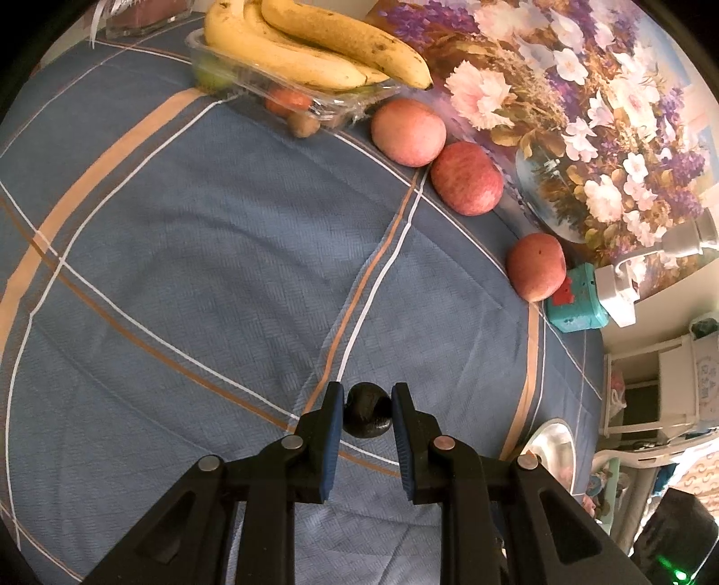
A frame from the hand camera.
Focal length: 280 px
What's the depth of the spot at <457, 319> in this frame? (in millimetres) 228mm
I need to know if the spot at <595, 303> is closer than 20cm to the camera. No
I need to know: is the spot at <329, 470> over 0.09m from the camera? No
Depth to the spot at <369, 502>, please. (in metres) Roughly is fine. 0.16m
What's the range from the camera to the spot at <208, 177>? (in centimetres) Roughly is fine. 15cm
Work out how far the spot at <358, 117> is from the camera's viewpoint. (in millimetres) 192mm
